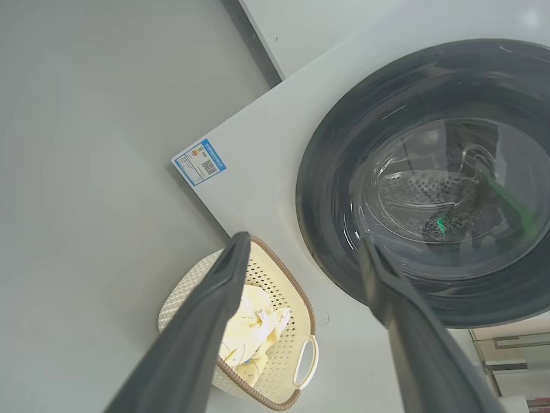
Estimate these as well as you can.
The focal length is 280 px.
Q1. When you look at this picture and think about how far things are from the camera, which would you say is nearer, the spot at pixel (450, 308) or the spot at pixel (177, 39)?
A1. spot at pixel (450, 308)

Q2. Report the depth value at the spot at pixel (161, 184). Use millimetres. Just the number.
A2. 590

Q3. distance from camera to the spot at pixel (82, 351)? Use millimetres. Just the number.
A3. 408

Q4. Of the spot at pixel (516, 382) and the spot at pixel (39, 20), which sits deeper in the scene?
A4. spot at pixel (516, 382)

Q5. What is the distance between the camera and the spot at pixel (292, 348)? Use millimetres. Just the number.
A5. 586

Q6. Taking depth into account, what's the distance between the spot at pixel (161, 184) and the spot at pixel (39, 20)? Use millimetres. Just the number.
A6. 350

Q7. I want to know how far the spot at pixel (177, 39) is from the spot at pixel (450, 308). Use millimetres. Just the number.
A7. 914

